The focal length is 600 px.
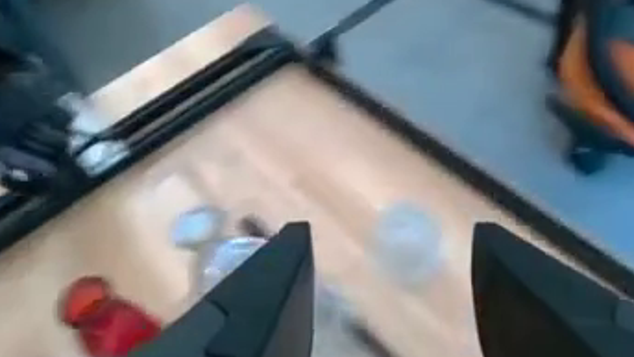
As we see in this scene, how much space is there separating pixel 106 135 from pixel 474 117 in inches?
54.10

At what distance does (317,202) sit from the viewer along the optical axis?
2.474ft

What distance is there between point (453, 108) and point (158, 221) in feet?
4.66

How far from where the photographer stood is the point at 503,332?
0.09m

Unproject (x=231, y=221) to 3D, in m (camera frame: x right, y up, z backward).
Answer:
(-0.105, -0.052, -0.761)

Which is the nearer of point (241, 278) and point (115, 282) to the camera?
point (241, 278)

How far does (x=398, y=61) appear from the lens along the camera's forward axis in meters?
2.20

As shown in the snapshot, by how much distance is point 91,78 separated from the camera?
2.34 metres

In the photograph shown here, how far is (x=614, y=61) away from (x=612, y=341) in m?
1.61

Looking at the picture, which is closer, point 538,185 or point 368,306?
point 368,306

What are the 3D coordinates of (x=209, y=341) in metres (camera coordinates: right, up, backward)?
(-0.012, -0.018, -0.069)

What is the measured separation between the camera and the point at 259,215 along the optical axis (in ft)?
2.48

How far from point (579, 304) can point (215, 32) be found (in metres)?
0.99

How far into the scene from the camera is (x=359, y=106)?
0.85 metres

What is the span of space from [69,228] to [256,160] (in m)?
0.26

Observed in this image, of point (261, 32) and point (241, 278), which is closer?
point (241, 278)

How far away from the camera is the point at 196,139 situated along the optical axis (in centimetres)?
86.4

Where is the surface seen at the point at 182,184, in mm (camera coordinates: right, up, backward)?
(-179, -7, -816)

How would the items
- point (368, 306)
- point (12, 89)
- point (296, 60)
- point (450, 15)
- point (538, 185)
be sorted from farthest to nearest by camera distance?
point (450, 15)
point (538, 185)
point (296, 60)
point (368, 306)
point (12, 89)

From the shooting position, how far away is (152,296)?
2.323 ft

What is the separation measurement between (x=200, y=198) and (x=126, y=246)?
10.8cm

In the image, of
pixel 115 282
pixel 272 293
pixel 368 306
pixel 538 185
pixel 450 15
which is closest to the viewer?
pixel 272 293

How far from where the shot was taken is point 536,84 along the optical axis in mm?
2013
